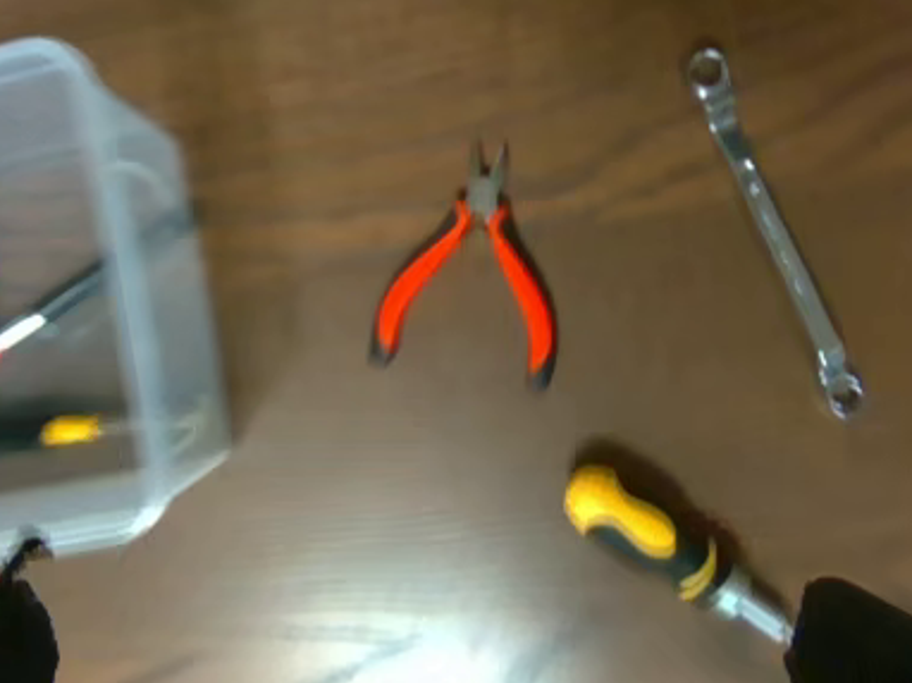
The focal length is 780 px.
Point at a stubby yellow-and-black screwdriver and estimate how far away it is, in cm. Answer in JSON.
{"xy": [652, 533], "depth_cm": 31.8}
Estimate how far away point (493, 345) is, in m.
0.354
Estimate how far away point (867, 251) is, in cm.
32.8
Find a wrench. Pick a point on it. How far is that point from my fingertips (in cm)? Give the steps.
Where the fingertips would meet: pixel (413, 644), depth ≈ 9.5 cm
Wrench: pixel (705, 65), depth ≈ 33.4 cm
Ahead = object depth - fingertip depth = 33.4 - 9.5 = 23.9 cm
Right of the fingertips ≈ 12.6 cm
Down from the fingertips ≈ -16.2 cm
Total distance = sqrt(ahead^2 + right^2 + down^2) = sqrt(23.9^2 + 12.6^2 + (-16.2)^2) = 31.5 cm
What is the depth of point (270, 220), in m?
0.367
